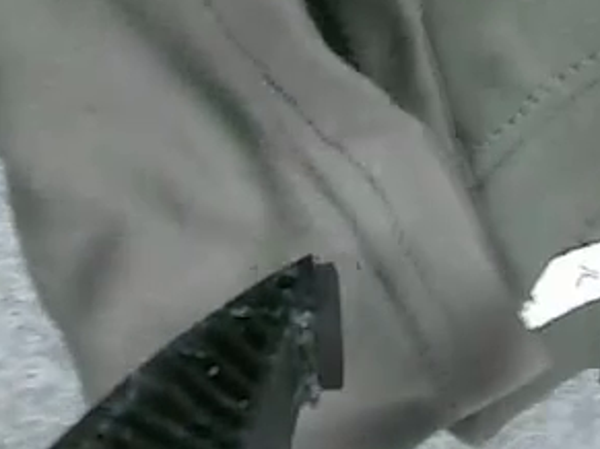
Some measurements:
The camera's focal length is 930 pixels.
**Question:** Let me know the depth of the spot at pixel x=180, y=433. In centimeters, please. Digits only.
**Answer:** 9.9

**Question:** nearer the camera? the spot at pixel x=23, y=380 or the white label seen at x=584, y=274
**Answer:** white label seen at x=584, y=274

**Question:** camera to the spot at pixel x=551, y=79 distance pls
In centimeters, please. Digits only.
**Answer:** 15.3

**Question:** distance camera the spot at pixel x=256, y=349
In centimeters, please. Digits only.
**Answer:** 11.3

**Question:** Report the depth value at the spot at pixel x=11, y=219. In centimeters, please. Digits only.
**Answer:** 17.1

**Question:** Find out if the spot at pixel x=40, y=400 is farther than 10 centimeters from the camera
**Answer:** yes

